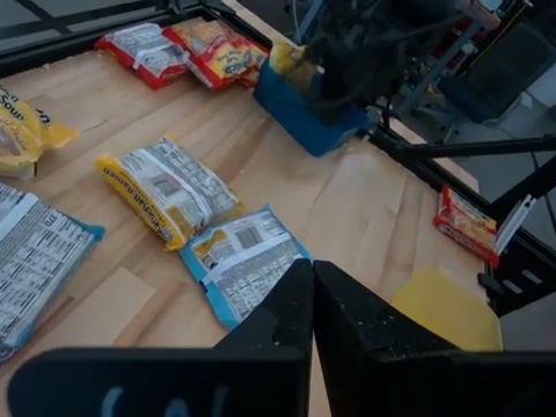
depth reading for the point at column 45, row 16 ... 195.1 centimeters.
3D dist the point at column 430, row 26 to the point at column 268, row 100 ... 27.6 centimeters.
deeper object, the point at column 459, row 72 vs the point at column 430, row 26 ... The point at column 459, row 72.
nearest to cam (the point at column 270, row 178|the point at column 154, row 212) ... The point at column 154, row 212.
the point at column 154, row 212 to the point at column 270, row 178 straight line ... 20.5 centimeters.
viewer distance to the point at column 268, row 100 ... 64.3 centimeters.
